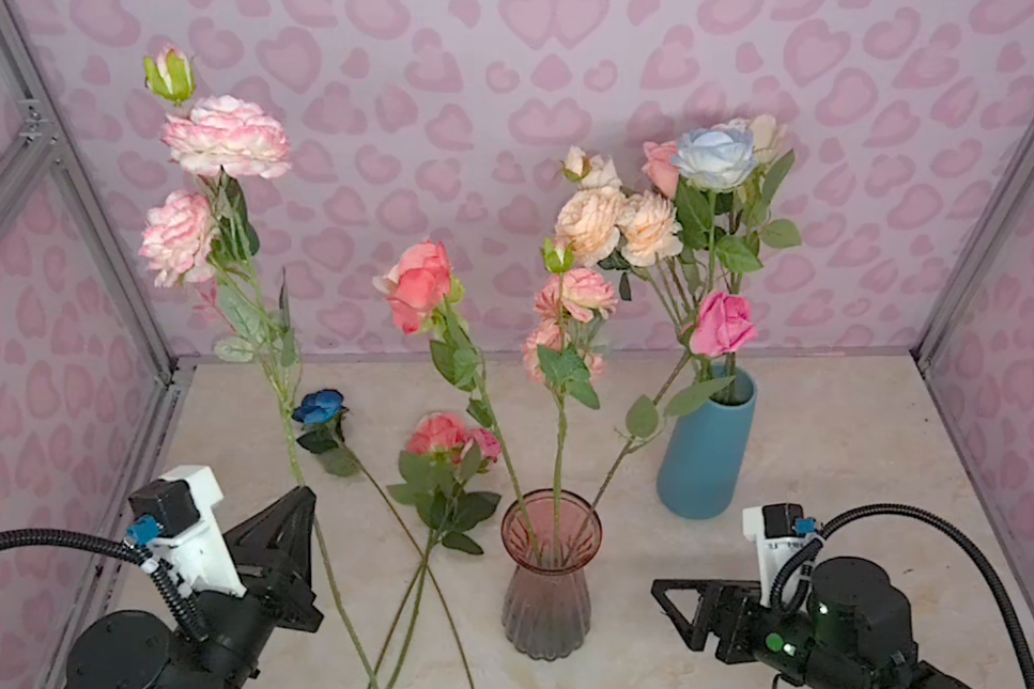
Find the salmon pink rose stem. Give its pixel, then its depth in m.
(421, 286), 0.700 m
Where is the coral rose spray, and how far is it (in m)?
(566, 357), 0.699 m
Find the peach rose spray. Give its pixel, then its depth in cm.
(601, 219), 73.3 cm
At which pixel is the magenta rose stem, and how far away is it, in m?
(721, 325), 0.649 m
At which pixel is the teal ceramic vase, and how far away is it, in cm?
(704, 458), 100.7 cm
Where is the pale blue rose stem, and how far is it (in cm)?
(715, 159), 73.1 cm
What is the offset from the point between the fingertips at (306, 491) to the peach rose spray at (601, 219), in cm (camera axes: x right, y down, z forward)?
24.5, -24.1, 10.3
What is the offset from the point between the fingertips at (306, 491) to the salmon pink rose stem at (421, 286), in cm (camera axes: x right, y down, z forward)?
8.4, -17.4, 6.9
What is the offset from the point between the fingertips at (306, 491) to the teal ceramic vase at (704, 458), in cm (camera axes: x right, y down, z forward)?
40.7, -1.0, 37.6
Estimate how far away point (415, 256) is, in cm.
69.9
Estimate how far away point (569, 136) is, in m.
0.993
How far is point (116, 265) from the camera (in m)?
1.104
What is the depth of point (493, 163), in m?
1.024
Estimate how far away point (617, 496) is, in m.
1.072
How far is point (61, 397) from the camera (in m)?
1.024
